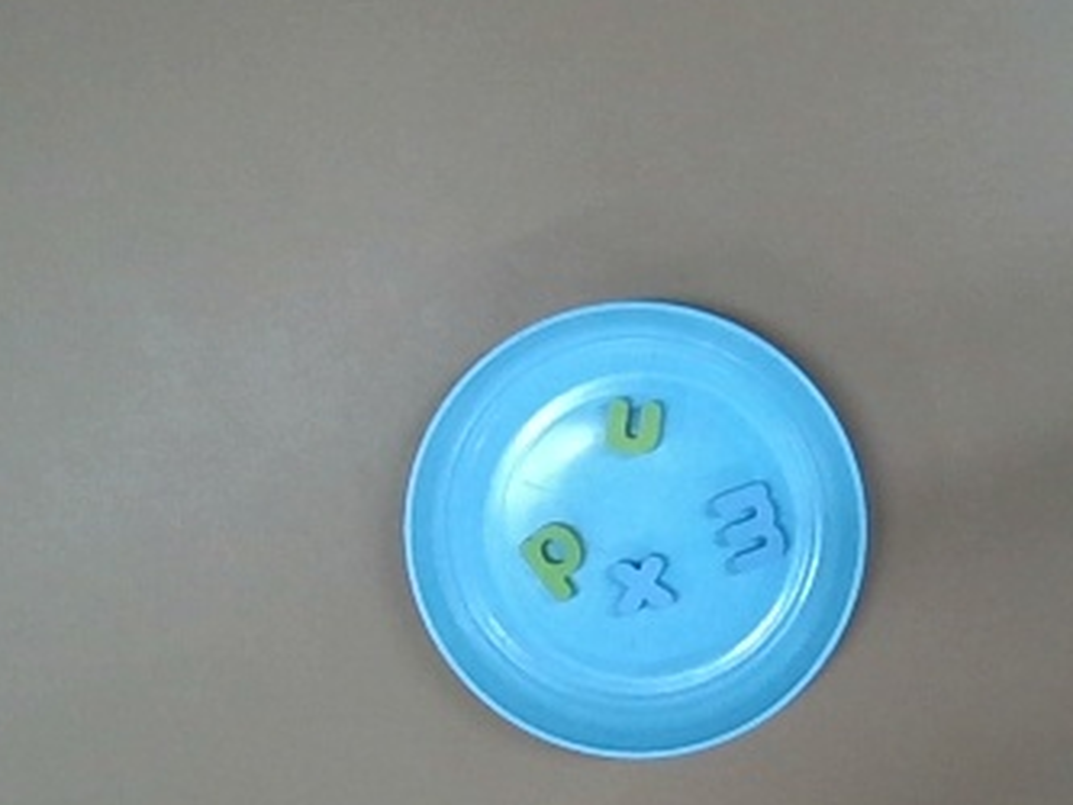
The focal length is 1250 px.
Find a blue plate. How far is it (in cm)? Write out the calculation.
Pixel: (636, 520)
Edge pixels: (407, 529), (865, 529)
Apparent size = 865 - 407 = 458 px
Real size ≈ 20.0 cm
Distance = focal length · real size / apparent size = 1250 · 20.0 / 458 = 54.6 cm
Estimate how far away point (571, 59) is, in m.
0.55
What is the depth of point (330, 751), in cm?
57.9
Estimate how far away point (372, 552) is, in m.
0.57
